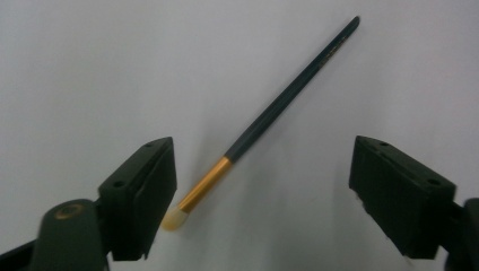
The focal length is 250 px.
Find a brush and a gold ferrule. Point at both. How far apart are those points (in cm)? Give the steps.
Brush: pixel (176, 215), depth ≈ 13.1 cm
Gold ferrule: pixel (203, 186), depth ≈ 13.0 cm
Offset in the image plane ≈ 2.1 cm
Depth offset = 13.1 - 13.0 = 0.1 cm
Distance = sqrt(offset in the image plane^2 + depth offset^2) = sqrt(2.1^2 + 0.1^2) = 2.1 cm
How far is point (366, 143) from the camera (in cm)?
8.9
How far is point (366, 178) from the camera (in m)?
0.088
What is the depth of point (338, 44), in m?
0.138
